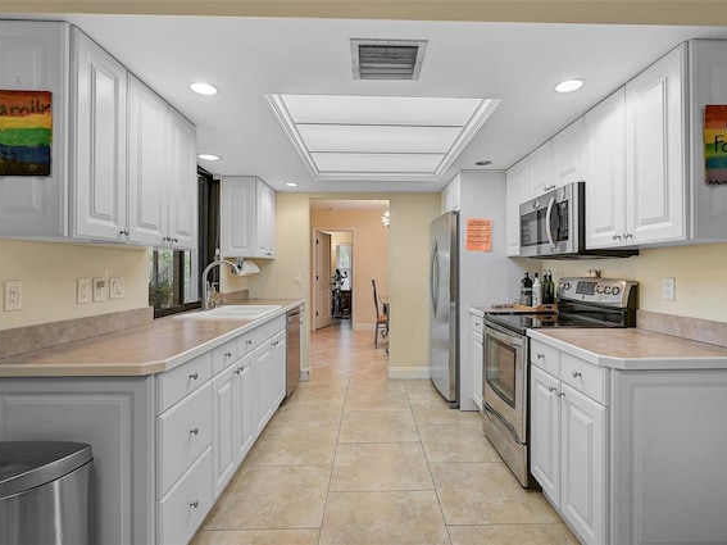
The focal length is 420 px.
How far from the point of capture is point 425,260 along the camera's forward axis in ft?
16.0

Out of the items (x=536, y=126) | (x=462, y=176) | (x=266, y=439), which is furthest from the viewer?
(x=462, y=176)

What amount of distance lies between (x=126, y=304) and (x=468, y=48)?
89.2 inches

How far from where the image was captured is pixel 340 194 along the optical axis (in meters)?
4.87

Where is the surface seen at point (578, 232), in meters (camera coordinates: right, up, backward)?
(1.28, 0.24, -2.43)

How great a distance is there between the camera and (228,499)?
238cm

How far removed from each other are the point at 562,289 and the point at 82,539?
122 inches

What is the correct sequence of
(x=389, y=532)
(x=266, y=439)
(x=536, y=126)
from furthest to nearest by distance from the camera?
(x=266, y=439)
(x=536, y=126)
(x=389, y=532)

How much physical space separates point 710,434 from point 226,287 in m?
3.86

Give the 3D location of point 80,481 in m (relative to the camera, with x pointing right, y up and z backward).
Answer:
(-0.93, -0.68, -1.41)

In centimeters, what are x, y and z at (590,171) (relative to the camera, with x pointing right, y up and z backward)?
(131, 58, -236)

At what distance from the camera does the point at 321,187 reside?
464 cm

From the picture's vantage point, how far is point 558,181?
109 inches

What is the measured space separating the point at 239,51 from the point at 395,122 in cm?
134

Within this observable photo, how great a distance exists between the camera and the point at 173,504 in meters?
1.72

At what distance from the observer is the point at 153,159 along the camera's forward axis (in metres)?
2.21

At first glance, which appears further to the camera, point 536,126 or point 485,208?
point 485,208

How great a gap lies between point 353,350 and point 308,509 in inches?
166

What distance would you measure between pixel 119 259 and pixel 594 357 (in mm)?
2476

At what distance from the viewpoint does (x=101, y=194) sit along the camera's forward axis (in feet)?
5.89

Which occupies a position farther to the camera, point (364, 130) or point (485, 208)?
point (485, 208)

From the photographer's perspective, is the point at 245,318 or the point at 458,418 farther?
the point at 458,418

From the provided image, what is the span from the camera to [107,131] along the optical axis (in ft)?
5.99
